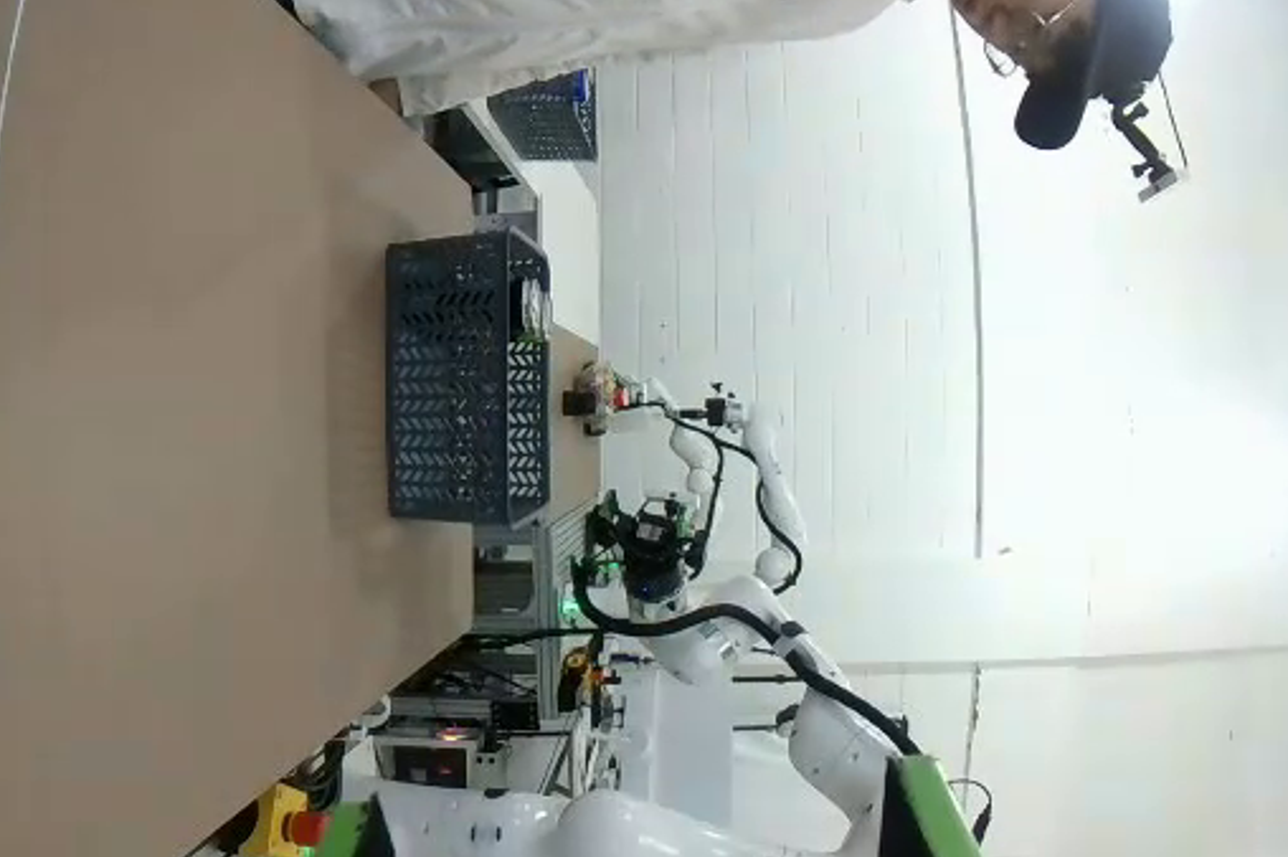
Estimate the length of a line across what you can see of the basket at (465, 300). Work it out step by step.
True size ≈ 27.7 cm
Opposite edges: (467, 237), (467, 521)
Size in pixels = 521 − 237 = 284 px
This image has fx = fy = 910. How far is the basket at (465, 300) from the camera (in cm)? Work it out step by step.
Distance from the camera = focal length × true size ÷ size in pixels = 910 × 27.7 ÷ 284 = 88.8 cm
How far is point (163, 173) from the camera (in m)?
0.476
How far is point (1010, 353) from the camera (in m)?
4.071
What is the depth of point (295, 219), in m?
0.662
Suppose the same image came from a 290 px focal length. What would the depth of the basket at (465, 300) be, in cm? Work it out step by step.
Distance from the camera = focal length × true size ÷ size in pixels = 290 × 27.7 ÷ 284 = 28.3 cm
